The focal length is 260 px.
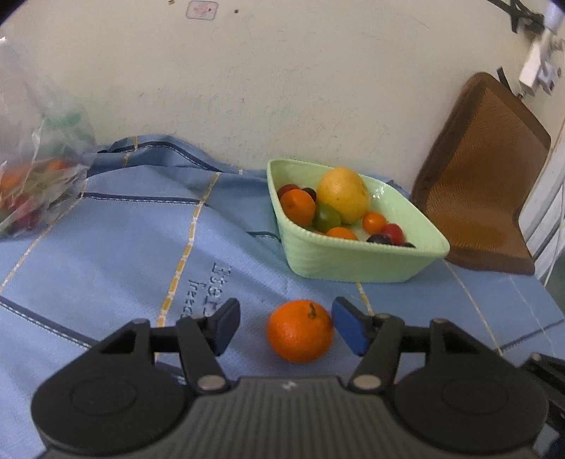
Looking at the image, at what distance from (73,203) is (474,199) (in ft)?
1.95

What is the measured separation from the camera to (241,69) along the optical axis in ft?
0.81

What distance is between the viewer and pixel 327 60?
0.822ft

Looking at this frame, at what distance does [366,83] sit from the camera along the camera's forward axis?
273 millimetres

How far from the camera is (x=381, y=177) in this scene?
0.36 meters

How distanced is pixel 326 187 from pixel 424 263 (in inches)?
5.18

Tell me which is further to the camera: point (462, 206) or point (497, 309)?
point (462, 206)

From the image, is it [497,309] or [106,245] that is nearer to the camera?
[106,245]

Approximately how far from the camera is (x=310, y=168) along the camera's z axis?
317 mm

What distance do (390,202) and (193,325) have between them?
0.960 ft

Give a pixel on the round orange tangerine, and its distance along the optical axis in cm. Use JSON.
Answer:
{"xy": [300, 331], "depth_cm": 13.9}

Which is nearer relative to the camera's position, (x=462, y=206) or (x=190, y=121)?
(x=190, y=121)

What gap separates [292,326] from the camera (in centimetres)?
14.1

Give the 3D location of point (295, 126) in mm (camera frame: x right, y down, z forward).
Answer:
(8, -144, 304)

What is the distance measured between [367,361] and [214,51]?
312mm

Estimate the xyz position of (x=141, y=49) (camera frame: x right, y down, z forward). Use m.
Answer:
(-0.170, -0.221, 0.203)

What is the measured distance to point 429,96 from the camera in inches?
11.25

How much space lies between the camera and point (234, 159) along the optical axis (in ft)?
1.05
